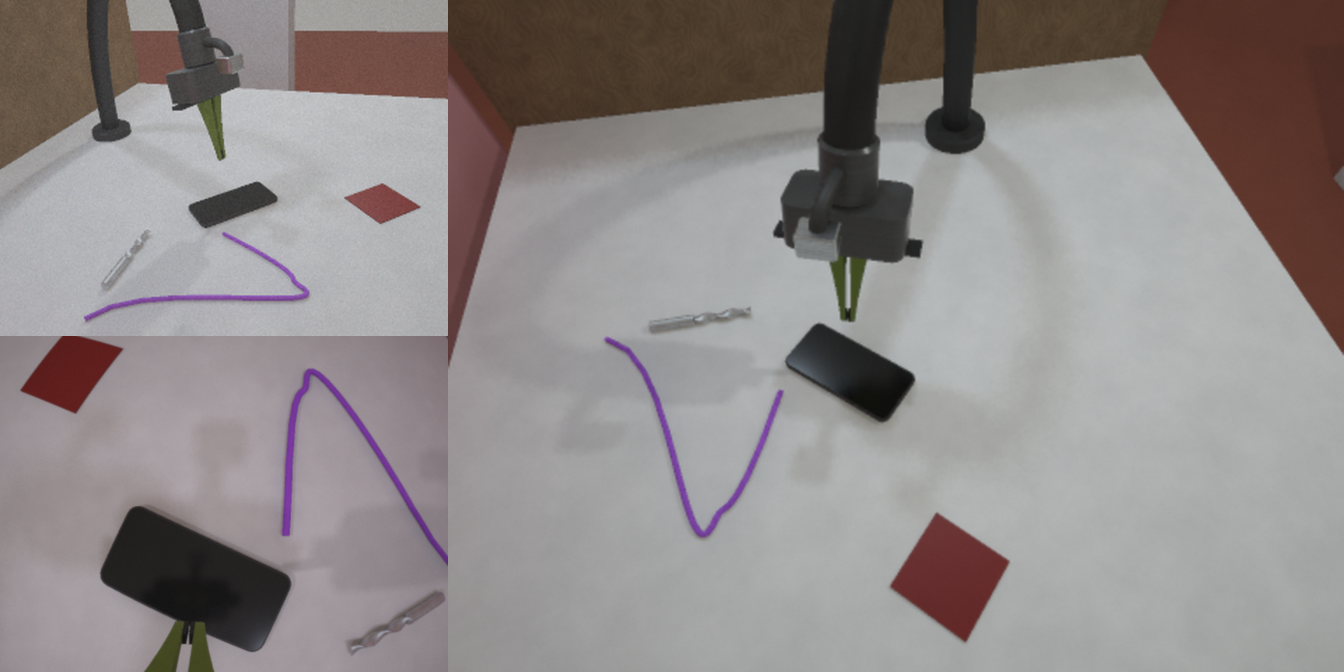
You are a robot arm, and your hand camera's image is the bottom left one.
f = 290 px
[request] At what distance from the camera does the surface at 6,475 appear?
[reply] It's about 221 millimeters away.
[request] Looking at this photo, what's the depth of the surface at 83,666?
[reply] I'd estimate 198 millimeters.
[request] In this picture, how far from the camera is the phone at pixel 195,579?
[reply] The phone at pixel 195,579 sits about 212 millimeters away.
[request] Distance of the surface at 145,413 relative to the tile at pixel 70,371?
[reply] Looks like 99 millimeters.
